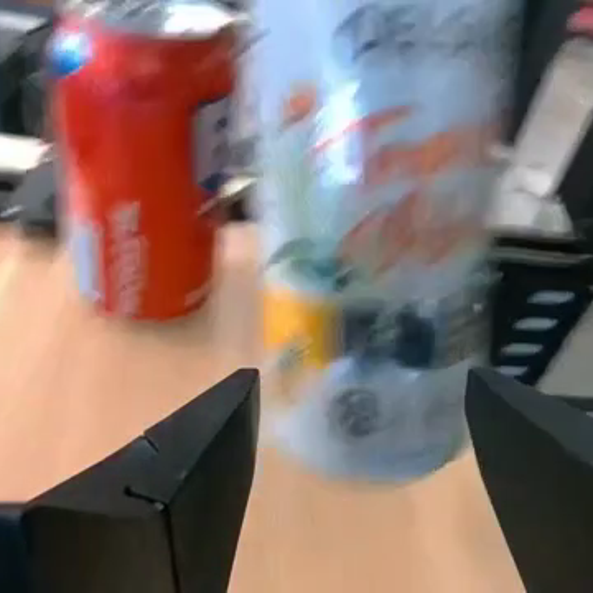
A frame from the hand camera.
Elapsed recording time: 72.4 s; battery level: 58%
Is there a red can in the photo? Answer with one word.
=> Yes
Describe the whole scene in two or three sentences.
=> A pale can with colourful printing stands between two black gripper fingers, with a red can behind it to the left. Both are on a light wooden-looking surface, and there is dark and metallic clutter in the background. The image is rather blurry.
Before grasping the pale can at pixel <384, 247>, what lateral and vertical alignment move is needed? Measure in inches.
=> Right by 0in, then up by 1in.
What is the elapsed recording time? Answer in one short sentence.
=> The elapsed recording time is 72.4 s.
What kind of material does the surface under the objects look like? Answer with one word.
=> Wood
